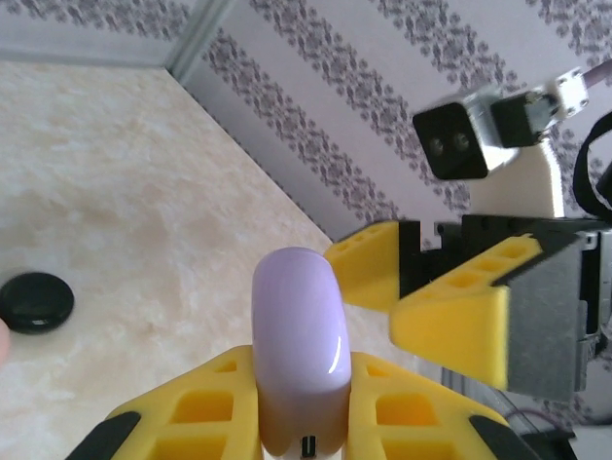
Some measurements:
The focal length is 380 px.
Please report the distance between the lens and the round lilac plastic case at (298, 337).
7.3 centimeters
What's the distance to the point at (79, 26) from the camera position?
51.3 centimeters
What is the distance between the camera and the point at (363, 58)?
62.6 centimeters
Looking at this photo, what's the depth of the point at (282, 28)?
65.4 centimeters
